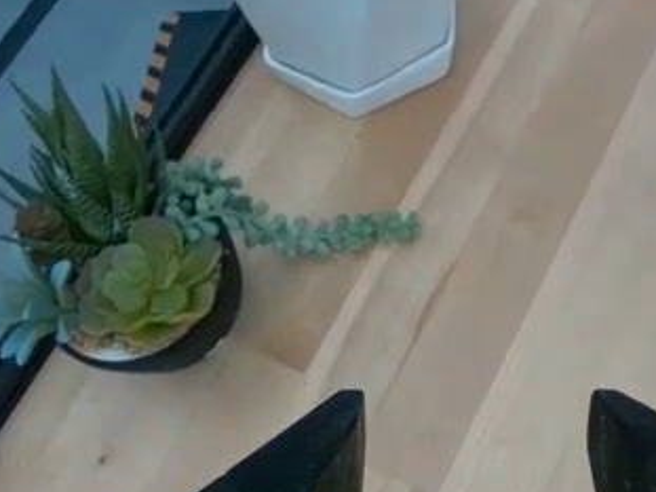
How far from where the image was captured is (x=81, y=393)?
0.394m

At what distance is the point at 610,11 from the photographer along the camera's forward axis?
0.422 metres

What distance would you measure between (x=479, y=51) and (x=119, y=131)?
0.228m

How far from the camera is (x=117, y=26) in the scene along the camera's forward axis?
1776 millimetres

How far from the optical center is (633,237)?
0.356 metres

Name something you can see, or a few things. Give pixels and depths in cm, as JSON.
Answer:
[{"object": "small succulent", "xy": [121, 258], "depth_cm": 32.4}]

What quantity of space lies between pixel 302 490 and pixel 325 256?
1.065 ft

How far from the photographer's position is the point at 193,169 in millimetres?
363

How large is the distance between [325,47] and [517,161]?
125mm

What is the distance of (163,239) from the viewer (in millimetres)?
330

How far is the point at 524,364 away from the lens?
34.2cm

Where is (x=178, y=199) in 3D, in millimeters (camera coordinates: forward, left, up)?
(352, 73, 22)

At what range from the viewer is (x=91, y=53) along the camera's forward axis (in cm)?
175.7

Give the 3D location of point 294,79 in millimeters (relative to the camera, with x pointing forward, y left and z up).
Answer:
(432, 19, 101)

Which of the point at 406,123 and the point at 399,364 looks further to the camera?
the point at 406,123

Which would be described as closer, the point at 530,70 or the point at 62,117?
the point at 62,117

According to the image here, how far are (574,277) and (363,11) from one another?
6.88 inches

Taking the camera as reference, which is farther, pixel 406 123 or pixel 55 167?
pixel 406 123
